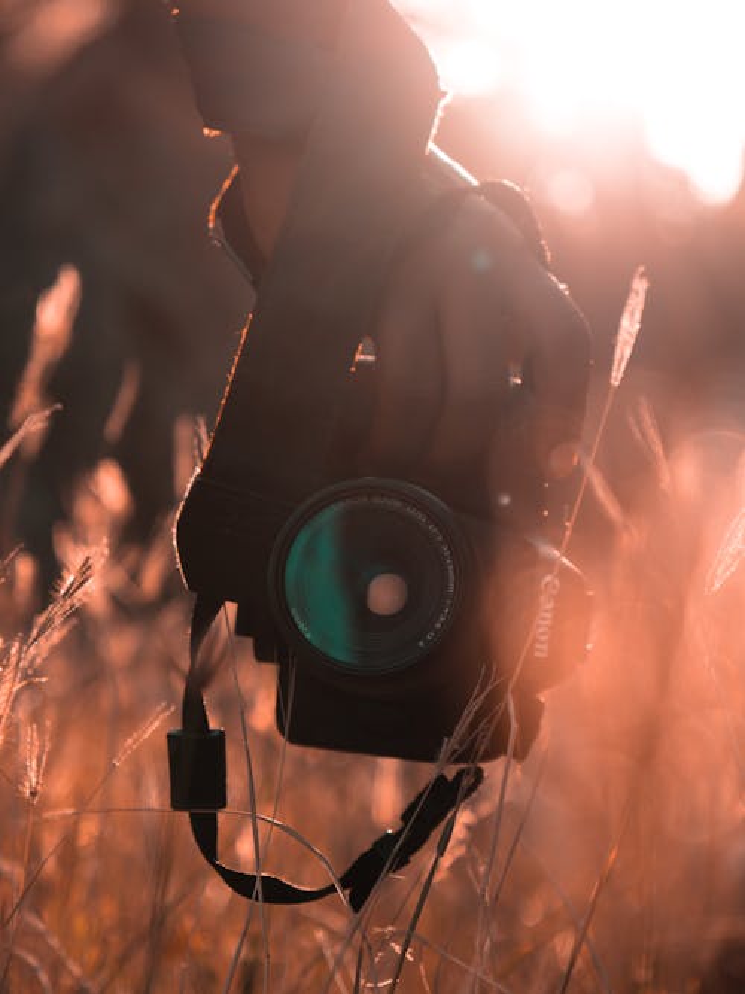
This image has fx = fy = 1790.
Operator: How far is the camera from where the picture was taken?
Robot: ~0.599 metres
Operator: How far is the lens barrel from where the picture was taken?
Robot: ~0.602 metres
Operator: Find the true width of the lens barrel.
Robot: ~0.069 metres
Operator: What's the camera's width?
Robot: ~0.139 metres
